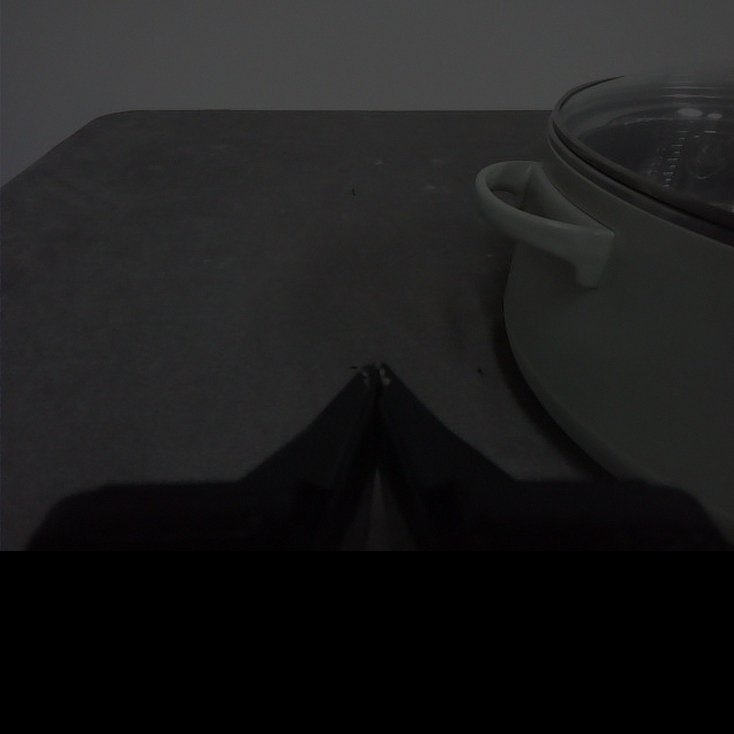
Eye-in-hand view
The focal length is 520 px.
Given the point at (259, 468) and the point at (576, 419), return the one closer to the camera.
the point at (259, 468)
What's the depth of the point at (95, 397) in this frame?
about 289 mm
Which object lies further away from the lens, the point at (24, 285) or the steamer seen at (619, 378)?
the point at (24, 285)
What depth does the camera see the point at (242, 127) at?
about 683 mm
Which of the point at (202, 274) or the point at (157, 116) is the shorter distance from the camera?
the point at (202, 274)
